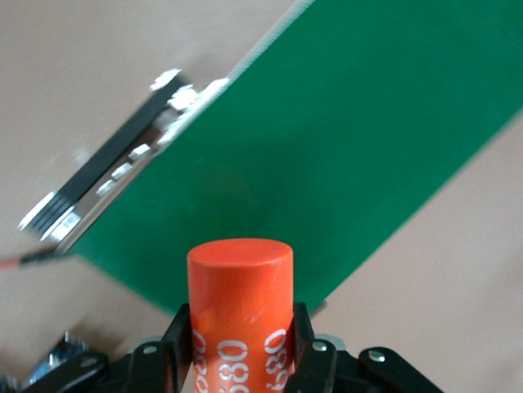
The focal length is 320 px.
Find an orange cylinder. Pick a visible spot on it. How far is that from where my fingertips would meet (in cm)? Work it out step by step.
Where the fingertips would meet: at (244, 320), depth ≈ 16.4 cm
Orange cylinder: at (240, 277), depth ≈ 11.5 cm
Ahead = object depth - fingertip depth = 11.5 - 16.4 = -4.9 cm
Right of the fingertips ≈ 0.2 cm
Down from the fingertips ≈ -3.4 cm
Total distance = sqrt(ahead^2 + right^2 + down^2) = sqrt((-4.9)^2 + 0.2^2 + (-3.4)^2) = 6.0 cm
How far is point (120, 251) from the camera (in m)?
0.188
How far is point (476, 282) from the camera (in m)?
0.347
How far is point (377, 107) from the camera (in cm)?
18.7
